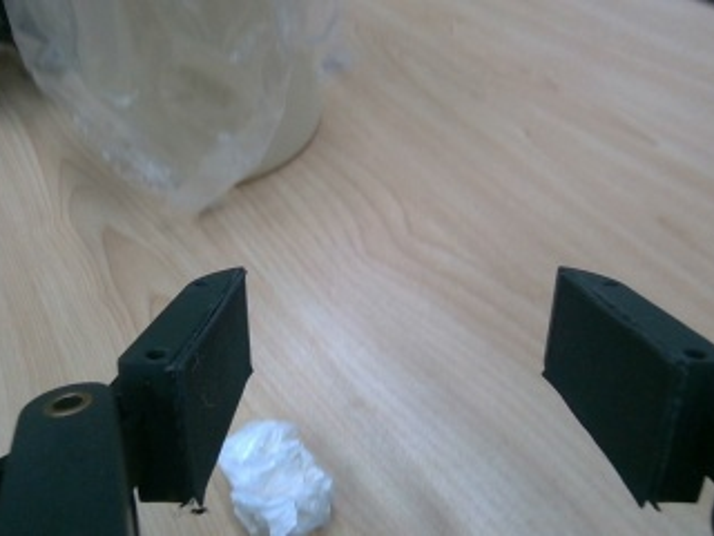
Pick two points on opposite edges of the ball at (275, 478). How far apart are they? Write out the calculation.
True size ≈ 3.0 cm
Endpoints: (230, 493), (320, 465)
Size in the image = sqrt((320 - 230)^2 + (493 - 465)^2) = 94 px
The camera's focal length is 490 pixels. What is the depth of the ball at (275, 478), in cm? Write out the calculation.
Depth = focal length * true size / size in the image = 490 * 3.0 / 94 = 15.6 cm
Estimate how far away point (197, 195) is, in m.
0.241
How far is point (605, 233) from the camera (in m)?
0.242
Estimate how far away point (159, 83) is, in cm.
21.0
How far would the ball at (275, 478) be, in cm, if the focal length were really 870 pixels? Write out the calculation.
Depth = focal length * true size / size in the image = 870 * 3.0 / 94 = 27.8 cm
